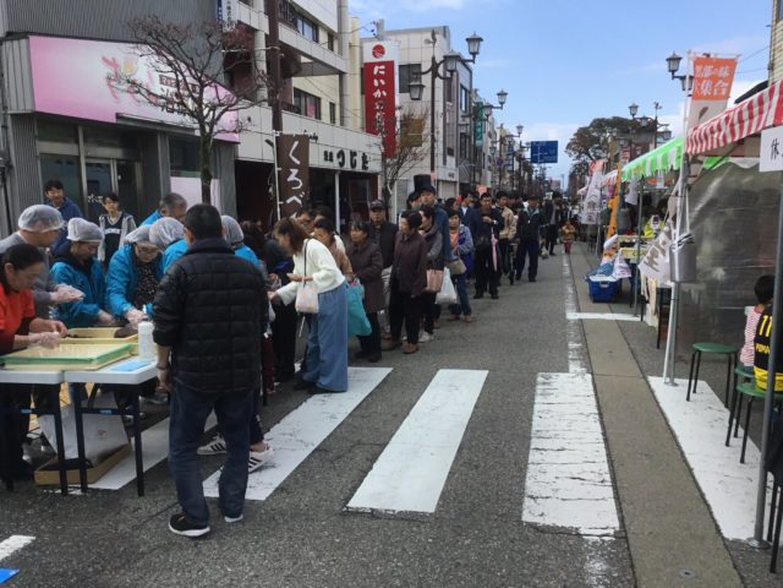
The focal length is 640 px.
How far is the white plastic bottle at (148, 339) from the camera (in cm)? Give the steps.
Edges: (145, 320), (147, 358)
Real size ≈ 25.3 cm
Apparent size = √((147 - 145)² + (358 - 320)²) = 38 px
Depth = focal length × real size / apparent size = 640 × 25.3 / 38 = 426.1 cm
